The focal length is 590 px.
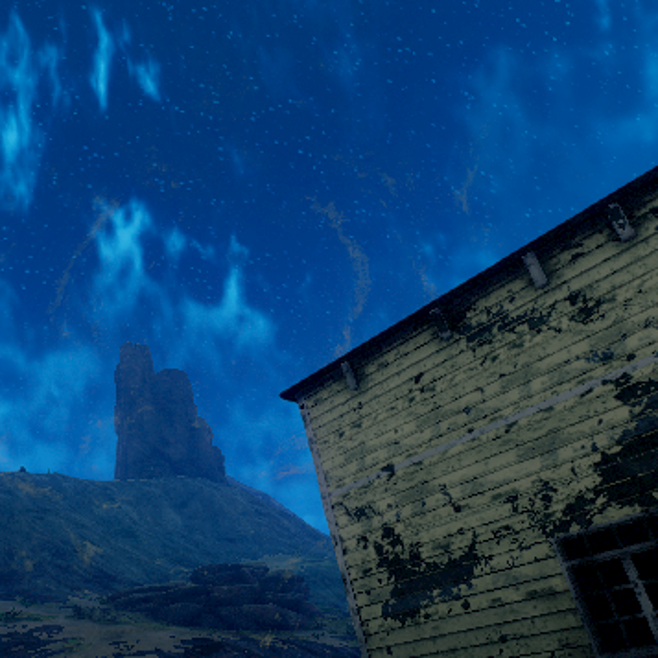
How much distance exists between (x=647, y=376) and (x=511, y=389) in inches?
63.1

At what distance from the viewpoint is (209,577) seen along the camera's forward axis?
1518 inches

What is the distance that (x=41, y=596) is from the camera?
3114 centimetres

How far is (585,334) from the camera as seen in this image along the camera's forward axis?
8.39 metres

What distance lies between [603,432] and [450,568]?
274 centimetres

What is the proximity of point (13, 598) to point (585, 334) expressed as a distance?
34730 mm

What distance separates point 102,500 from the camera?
59312mm

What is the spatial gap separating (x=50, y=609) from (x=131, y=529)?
28.2 meters

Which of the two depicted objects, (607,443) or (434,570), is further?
(434,570)

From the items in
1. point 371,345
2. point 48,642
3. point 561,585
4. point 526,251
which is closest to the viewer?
point 561,585

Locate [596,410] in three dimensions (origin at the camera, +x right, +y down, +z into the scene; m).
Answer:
(3.31, 1.11, 8.01)

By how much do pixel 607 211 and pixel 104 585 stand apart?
127ft

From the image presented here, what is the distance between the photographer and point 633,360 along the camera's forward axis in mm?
7955

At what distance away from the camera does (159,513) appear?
63860 mm

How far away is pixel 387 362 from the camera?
1010 centimetres

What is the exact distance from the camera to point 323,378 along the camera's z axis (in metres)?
10.8

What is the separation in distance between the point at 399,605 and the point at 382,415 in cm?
299

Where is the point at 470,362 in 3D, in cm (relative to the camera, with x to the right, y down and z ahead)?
(204, 58, 923)

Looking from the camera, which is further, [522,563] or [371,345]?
[371,345]

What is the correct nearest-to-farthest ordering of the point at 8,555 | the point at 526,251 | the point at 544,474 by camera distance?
the point at 544,474 → the point at 526,251 → the point at 8,555

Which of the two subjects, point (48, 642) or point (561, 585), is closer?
point (561, 585)

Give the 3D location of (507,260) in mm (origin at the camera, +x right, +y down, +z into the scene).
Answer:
(2439, -858, 9100)

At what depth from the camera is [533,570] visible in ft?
25.6
